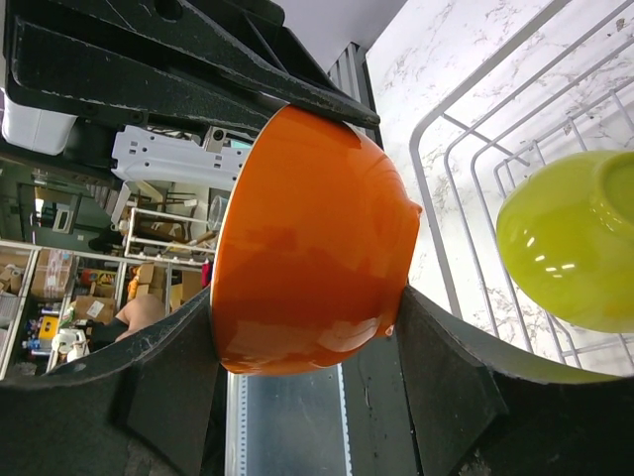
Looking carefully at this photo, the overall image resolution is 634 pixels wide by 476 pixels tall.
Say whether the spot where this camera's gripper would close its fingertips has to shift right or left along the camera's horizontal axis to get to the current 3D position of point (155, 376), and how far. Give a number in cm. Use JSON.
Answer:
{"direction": "left", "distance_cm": 3.0}

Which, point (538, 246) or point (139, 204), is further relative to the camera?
point (139, 204)

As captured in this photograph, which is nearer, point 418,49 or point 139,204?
point 418,49

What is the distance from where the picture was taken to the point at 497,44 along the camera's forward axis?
1.357 ft

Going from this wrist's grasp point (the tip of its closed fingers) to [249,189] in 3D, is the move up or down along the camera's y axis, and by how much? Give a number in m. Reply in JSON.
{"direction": "up", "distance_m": 0.035}

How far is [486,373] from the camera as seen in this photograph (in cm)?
6.9

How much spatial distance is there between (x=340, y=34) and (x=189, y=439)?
73.1cm

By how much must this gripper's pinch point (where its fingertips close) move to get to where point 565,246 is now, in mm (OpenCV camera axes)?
(136, -17, 58)

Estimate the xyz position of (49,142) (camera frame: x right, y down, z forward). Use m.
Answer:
(-0.282, -0.103, 0.407)

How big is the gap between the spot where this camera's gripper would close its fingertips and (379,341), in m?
0.363

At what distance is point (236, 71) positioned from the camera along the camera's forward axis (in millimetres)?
135

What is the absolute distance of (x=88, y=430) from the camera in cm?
5.6

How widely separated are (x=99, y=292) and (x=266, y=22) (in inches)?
163.51

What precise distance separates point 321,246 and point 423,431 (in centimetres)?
6.0

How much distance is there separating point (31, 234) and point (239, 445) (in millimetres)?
4370

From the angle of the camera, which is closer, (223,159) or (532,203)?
(532,203)

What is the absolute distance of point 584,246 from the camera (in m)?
0.200

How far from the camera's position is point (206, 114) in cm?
14.2

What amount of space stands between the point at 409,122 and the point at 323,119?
1.363ft

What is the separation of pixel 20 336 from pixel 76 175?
3607 mm

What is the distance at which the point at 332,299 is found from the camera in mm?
122

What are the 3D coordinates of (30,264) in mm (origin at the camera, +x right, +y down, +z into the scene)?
(-2520, 223, 3388)

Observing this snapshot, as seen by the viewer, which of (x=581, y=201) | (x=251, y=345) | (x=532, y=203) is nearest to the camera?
(x=251, y=345)

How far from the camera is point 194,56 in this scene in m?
0.134

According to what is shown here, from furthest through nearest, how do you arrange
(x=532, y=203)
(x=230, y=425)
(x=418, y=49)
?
(x=230, y=425)
(x=418, y=49)
(x=532, y=203)

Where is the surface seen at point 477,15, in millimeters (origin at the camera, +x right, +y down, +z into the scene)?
(190, -260, 447)

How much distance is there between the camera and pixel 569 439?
0.170 ft
